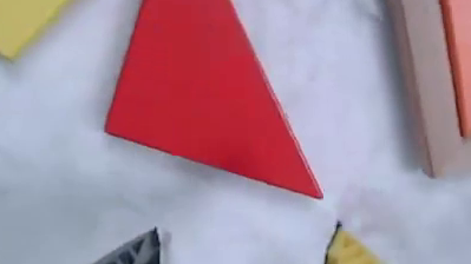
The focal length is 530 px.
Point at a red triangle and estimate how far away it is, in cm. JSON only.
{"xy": [195, 99], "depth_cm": 15.3}
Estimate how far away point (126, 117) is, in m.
0.155
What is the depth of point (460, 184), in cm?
16.5
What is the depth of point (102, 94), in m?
0.162
